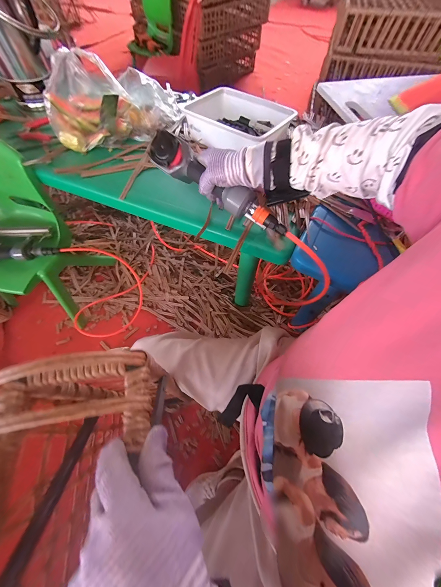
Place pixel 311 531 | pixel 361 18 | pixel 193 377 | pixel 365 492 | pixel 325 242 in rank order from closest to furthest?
pixel 365 492
pixel 311 531
pixel 193 377
pixel 325 242
pixel 361 18

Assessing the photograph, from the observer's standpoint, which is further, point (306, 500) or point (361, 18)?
point (361, 18)

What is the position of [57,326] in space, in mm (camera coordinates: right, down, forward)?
(-661, 134, 889)

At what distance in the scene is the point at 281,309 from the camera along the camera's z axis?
906 mm

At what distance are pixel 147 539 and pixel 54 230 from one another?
87.8cm

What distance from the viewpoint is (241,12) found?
1723mm

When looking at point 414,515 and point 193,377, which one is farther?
point 193,377

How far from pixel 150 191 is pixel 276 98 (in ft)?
7.344

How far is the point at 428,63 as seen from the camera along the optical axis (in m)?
1.043

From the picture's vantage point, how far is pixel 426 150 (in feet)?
0.672

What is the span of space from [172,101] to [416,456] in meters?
0.975

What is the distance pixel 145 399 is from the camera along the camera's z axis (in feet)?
0.670

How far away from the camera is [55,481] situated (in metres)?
0.248

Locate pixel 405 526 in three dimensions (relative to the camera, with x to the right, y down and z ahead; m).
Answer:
(0.101, 0.128, 0.121)

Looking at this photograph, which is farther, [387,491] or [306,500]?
[306,500]

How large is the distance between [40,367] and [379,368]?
0.870 ft

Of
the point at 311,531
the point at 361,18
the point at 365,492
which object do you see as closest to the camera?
the point at 365,492

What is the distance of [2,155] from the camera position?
1.924 feet

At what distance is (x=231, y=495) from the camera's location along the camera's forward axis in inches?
15.81

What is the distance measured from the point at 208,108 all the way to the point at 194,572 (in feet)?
3.052

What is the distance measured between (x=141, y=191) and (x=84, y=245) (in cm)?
62.3

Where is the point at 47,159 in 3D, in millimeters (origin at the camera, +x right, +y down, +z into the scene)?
(-455, -352, 577)

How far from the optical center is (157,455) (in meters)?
0.166
